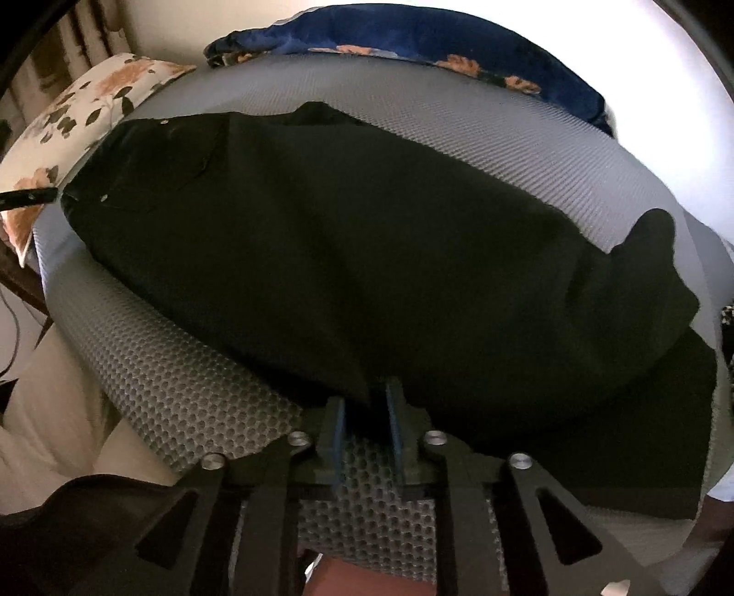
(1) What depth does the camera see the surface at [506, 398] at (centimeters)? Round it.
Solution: 11 centimeters
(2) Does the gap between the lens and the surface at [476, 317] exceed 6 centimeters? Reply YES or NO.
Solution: YES
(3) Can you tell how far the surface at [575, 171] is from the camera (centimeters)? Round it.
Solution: 22 centimeters
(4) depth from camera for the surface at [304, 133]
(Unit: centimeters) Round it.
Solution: 19 centimeters
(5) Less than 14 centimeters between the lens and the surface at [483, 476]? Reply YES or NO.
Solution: YES
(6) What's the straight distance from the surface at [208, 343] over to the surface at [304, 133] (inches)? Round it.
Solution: 7 inches
